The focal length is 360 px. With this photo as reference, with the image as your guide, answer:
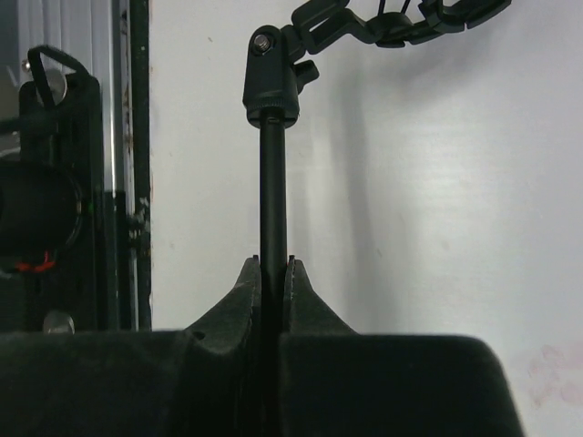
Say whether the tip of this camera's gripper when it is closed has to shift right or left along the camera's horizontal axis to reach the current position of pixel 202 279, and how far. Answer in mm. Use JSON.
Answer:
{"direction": "left", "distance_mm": 54}

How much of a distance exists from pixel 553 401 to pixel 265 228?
17.3 cm

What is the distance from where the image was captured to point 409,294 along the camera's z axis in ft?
0.651

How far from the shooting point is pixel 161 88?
24.6 cm

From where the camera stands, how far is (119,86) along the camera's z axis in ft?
0.857

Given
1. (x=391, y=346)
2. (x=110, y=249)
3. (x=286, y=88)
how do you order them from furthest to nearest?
(x=110, y=249)
(x=286, y=88)
(x=391, y=346)

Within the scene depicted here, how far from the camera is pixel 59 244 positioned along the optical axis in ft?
0.826

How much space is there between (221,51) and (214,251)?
131mm

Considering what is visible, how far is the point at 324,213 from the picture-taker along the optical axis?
0.698 ft

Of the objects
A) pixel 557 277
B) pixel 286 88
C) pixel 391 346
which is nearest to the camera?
pixel 391 346

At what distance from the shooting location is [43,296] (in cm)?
26.8

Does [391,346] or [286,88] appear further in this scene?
[286,88]

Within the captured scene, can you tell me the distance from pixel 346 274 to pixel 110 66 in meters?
0.223

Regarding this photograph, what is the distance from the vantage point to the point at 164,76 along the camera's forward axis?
245 mm

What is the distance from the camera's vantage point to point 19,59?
28.3 cm

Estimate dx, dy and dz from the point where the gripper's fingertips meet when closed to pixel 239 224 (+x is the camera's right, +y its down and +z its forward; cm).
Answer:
(-2.9, -1.7, 8.0)

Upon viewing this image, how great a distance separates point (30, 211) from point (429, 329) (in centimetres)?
24.6

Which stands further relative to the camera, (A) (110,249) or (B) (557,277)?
(A) (110,249)

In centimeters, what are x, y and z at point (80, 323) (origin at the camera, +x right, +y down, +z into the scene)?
(-15.5, 7.5, 25.8)

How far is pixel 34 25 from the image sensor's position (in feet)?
0.914

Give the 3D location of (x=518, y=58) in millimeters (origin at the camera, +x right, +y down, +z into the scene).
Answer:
(116, -84, 183)

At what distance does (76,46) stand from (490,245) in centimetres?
31.4

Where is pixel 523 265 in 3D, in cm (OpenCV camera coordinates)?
(11.8, 2.3, 18.2)

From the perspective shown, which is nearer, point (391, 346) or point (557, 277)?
point (391, 346)

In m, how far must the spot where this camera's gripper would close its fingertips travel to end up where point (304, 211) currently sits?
0.073

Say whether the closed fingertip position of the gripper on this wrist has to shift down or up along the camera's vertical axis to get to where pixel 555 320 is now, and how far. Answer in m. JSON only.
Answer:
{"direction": "down", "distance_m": 0.030}

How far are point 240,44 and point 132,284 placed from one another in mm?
185
